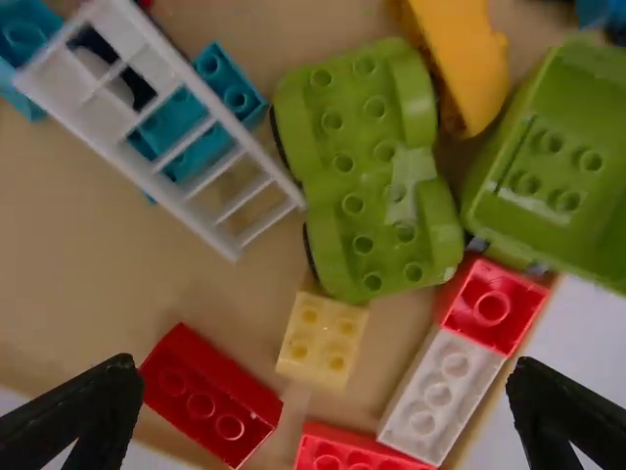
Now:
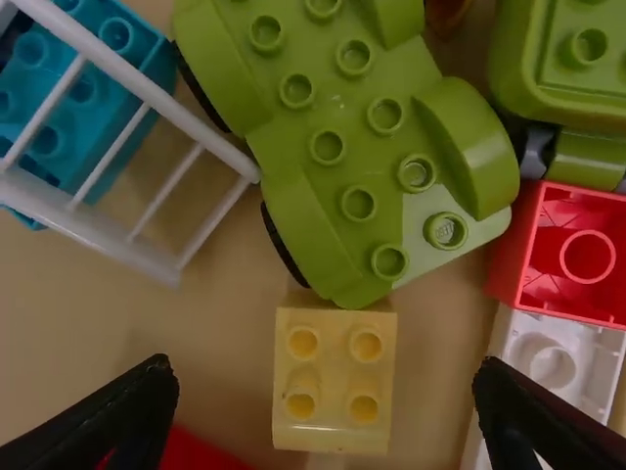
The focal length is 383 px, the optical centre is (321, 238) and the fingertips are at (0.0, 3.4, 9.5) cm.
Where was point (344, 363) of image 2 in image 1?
[330, 334]
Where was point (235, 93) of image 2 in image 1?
[303, 154]
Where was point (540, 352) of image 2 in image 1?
[452, 354]
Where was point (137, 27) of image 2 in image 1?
[250, 96]
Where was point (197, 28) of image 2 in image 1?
[289, 109]
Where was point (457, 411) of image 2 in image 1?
[391, 379]
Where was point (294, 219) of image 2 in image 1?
[321, 241]
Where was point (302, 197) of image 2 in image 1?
[330, 229]
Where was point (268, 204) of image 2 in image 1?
[308, 226]
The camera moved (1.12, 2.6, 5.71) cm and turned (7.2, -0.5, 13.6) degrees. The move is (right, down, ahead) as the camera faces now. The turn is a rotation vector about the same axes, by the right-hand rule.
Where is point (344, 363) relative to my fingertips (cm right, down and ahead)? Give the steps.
Match in image 1: (330, 334)
Lens distortion: small
Without the rotation = (330, 334) rotated by (-7.2, 0.5, -13.6) degrees = (363, 381)
Disparity in x = 363 - 344 = 19 px
Pixels from centre = 363 - 321 = 42 px
Depth = (focal length * move right - pixels from centre * move ahead) / disparity = (383 * 1.12 - 42 * 5.71) / 19 = (428.96 - 239.82) / 19 = 189.14 / 19 = 10.0 cm
Right of the camera = (x - centre x) * depth / focal length = (344 - 321) * 10.0 / 383 = 0.6 cm
Down from the camera = (y - centre y) * depth / focal length = (363 - 238) * 10.0 / 383 = 3.3 cm
Offset = (right, down, depth) - fingertips = (0.6, 3.3, 10.0) - (0.0, 3.4, 9.5) = (0.6, -0.1, 0.5) cm
If I closed now, would that point be between the fingertips? maybe
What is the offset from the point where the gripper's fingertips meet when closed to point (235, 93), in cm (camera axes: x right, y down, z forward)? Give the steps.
Match in image 1: (303, 154)
Lens distortion: small
Without the rotation = (303, 154) rotated by (-7.2, 0.5, -13.6) degrees = (293, 209)
Disparity in y = 209 - 93 = 116 px
Pixels from centre = 209 - 238 = -29 px
Depth = (focal length * move down - pixels from centre * move ahead) / disparity = (383 * 2.6 - (-29) * 5.71) / 116 = (995.8 - (-165.59)) / 116 = 1161.39 / 116 = 10.0 cm
Right of the camera = (x - centre x) * depth / focal length = (235 - 321) * 10.0 / 383 = -2.2 cm
Down from the camera = (y - centre y) * depth / focal length = (93 - 238) * 10.0 / 383 = -3.8 cm
Offset = (right, down, depth) - fingertips = (-2.2, -3.8, 10.0) - (0.0, 3.4, 9.5) = (-2.2, -7.2, 0.5) cm
If I closed now, would that point be between the fingertips? no
